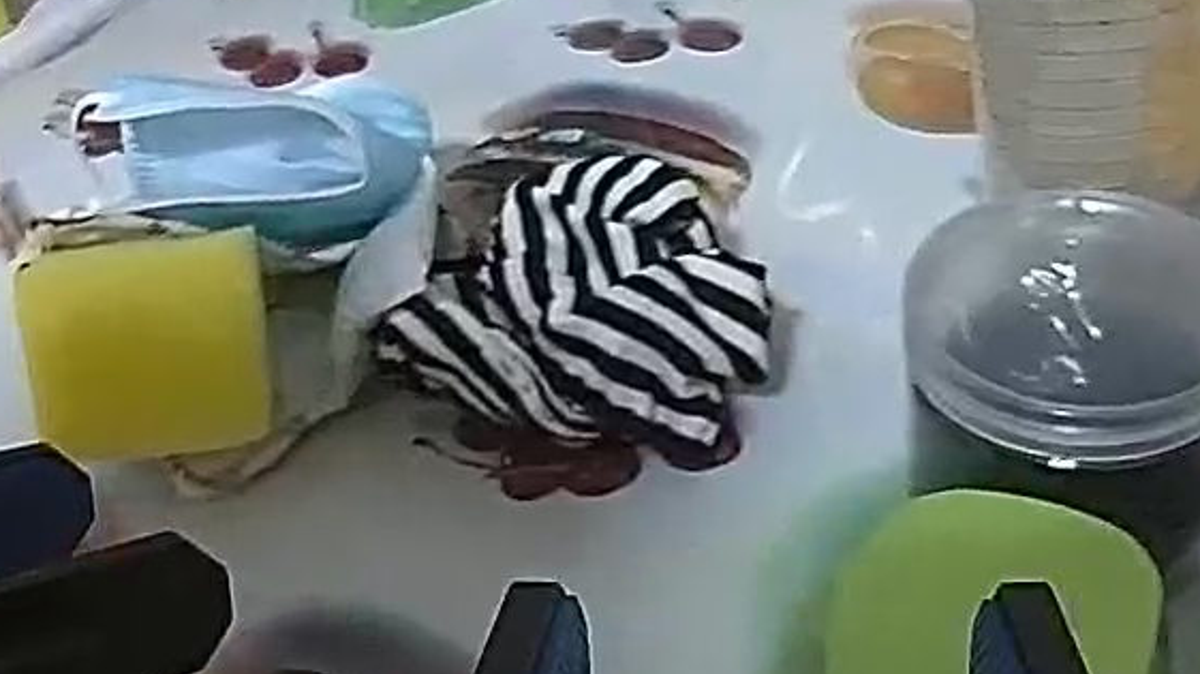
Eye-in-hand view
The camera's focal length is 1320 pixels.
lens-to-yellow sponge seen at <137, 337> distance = 27.4 cm
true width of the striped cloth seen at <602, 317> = 7.4 cm
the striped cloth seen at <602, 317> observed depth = 27.9 cm
